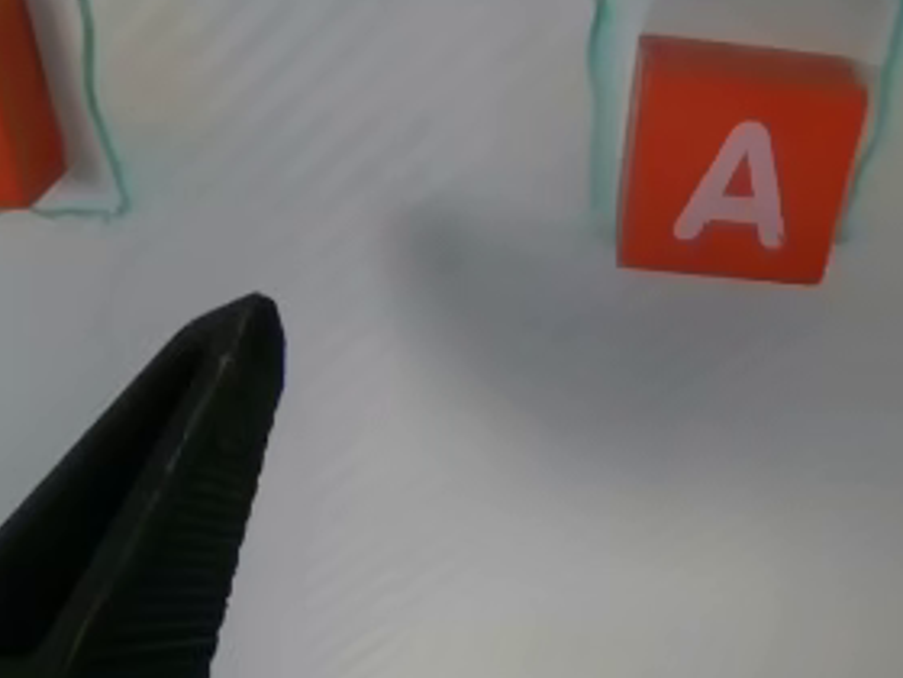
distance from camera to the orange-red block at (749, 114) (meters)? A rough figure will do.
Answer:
0.13
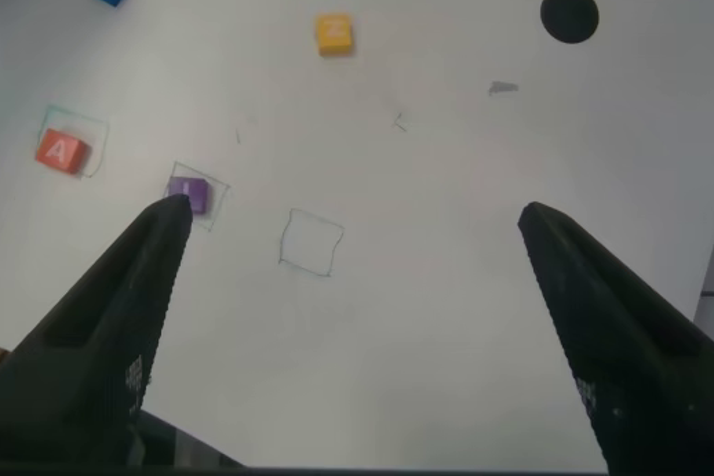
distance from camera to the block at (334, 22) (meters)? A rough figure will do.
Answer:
0.40
